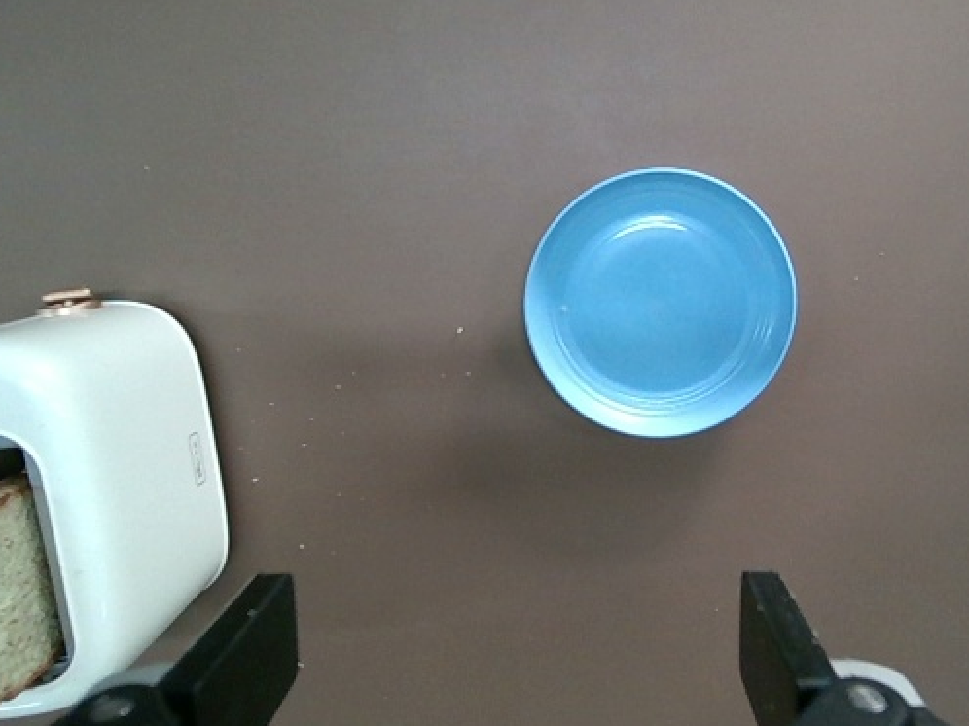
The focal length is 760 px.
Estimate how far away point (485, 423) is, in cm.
58.3
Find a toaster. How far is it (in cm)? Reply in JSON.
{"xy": [80, 396], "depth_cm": 42.6}
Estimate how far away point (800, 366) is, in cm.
58.4
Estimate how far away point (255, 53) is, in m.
0.543
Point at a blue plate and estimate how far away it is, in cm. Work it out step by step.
Position in the image: (660, 298)
Endpoints: (526, 303), (794, 303)
Apparent size = 794 - 526 = 268 px
Physical size ~ 19.6 cm
Depth = focal length * physical size / apparent size = 760 * 19.6 / 268 = 55.6 cm
